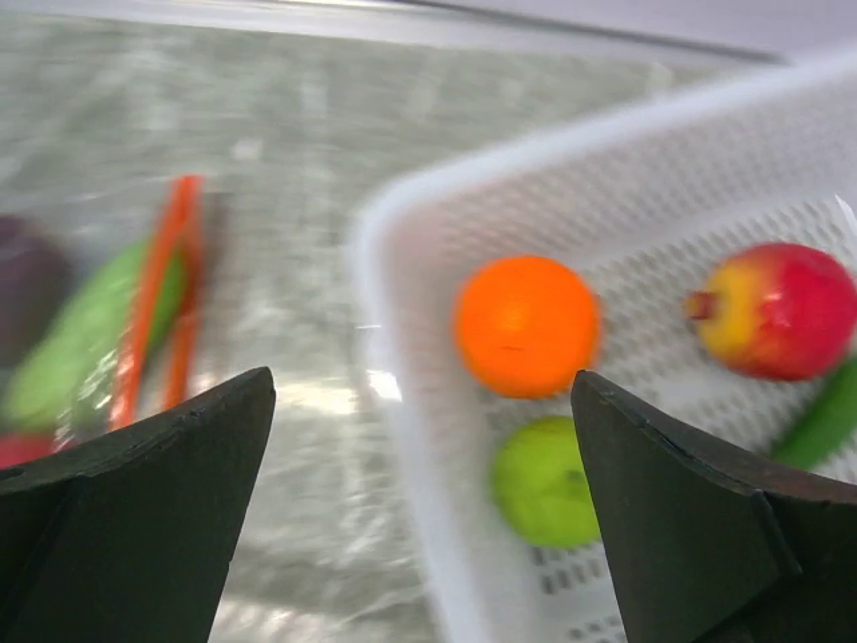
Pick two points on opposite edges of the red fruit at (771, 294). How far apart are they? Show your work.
Actual size ~ 7.1 cm
Opposite edges: (771, 243), (771, 379)
Size in the image = 379 - 243 = 136 px
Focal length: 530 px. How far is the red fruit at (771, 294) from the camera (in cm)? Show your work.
Distance from the camera = focal length * actual size / size in the image = 530 * 7.1 / 136 = 27.7 cm
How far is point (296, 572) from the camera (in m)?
0.30
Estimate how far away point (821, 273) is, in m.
0.25
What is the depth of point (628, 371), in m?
0.32
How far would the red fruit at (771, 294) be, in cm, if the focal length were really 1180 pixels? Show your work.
Distance from the camera = focal length * actual size / size in the image = 1180 * 7.1 / 136 = 61.6 cm
